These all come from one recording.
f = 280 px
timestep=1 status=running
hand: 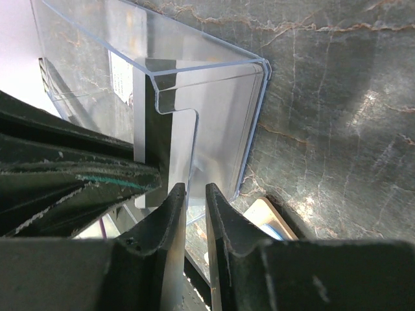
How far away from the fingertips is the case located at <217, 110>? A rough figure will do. 4 centimeters
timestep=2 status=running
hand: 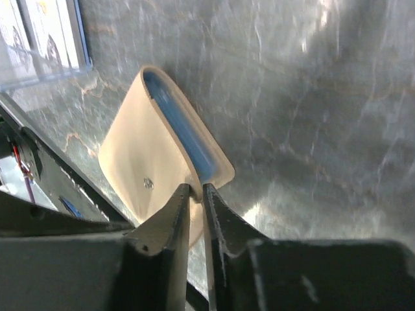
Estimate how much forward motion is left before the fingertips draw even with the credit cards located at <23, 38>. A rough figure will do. 19 centimeters
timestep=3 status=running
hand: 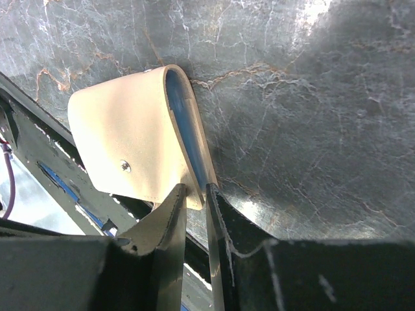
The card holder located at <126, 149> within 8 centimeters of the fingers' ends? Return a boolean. True
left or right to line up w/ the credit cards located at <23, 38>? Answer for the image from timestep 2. Left
